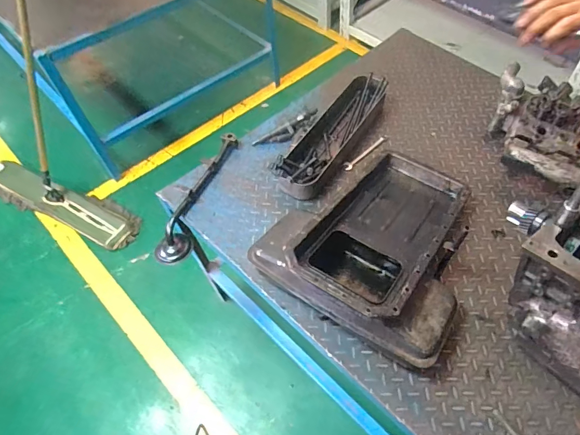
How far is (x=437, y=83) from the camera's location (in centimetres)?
119.5

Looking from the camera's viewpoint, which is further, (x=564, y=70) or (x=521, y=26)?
(x=564, y=70)

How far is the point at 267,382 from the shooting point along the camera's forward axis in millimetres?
1402

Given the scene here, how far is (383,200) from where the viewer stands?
0.960m

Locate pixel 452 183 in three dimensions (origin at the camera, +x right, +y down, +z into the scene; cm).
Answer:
(40.3, -8.4, 97.4)

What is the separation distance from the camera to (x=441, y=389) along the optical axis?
2.537 feet

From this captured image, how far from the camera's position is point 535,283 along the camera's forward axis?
0.622 metres

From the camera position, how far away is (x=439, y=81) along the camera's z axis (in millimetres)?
1198

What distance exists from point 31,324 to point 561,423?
1.664m

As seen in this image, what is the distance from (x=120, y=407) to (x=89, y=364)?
20.7cm

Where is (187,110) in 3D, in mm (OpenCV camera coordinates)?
(-468, -494, 1911)

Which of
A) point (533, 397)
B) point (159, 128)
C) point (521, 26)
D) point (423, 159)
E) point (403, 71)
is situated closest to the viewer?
point (521, 26)

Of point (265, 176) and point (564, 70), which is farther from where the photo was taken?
point (564, 70)

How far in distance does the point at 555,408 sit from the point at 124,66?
1.984 meters

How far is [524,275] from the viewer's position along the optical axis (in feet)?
2.112

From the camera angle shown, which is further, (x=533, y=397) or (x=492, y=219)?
(x=492, y=219)

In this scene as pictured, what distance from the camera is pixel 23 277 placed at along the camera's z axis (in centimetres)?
165.0

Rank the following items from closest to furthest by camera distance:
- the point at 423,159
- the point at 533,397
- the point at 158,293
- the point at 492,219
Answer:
the point at 533,397, the point at 492,219, the point at 423,159, the point at 158,293

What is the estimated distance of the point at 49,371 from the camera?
1.473m

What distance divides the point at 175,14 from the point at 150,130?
50.3 centimetres

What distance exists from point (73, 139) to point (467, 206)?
1475mm

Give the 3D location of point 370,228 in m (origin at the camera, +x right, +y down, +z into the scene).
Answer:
(0.180, 0.025, 0.892)

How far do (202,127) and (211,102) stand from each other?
0.433 feet
